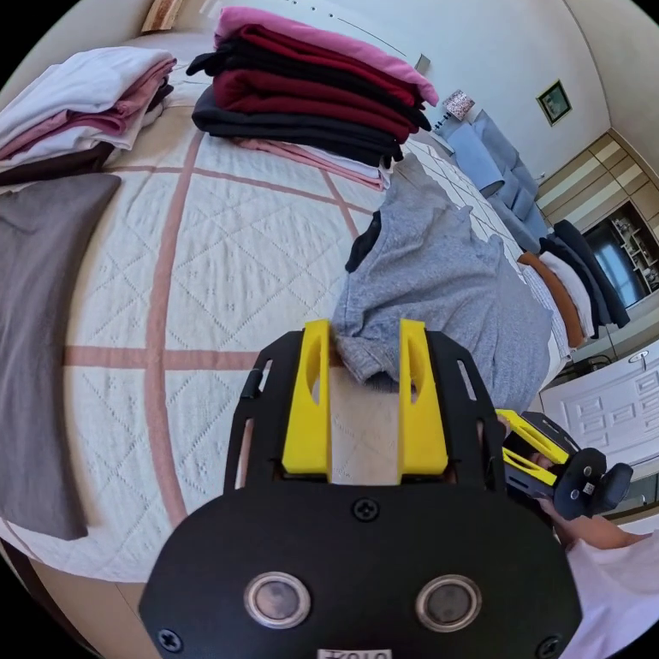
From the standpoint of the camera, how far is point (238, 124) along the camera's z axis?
235mm

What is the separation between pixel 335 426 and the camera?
18.0 cm

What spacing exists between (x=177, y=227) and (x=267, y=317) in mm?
121

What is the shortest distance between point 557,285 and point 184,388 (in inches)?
39.01

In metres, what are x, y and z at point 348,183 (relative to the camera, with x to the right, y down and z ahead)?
(0.027, -0.242, 0.354)

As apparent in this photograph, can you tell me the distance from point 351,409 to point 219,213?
22.2 cm

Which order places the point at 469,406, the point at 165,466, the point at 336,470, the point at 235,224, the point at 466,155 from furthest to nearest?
the point at 466,155 → the point at 235,224 → the point at 336,470 → the point at 165,466 → the point at 469,406

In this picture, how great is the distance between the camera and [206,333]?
6.40 inches

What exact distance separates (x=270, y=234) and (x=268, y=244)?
0.051 ft

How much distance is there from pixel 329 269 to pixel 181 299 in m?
0.144

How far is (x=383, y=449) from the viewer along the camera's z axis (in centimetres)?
19.3

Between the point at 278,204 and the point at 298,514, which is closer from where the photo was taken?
the point at 298,514

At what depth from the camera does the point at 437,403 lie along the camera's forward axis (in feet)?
0.246

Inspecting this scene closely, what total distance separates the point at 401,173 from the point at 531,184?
380.6cm

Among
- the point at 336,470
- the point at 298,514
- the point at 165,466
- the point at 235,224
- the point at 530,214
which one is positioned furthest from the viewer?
the point at 530,214

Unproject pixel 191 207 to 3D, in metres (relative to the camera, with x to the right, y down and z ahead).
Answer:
(-0.139, -0.118, 0.198)

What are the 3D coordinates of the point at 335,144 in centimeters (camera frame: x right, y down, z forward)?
(0.3, -28.4, 30.4)

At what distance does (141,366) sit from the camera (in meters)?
0.133

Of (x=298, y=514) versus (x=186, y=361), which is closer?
(x=298, y=514)

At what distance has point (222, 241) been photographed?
0.198 m

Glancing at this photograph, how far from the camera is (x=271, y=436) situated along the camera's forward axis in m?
0.071

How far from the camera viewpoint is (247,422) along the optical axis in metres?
0.077
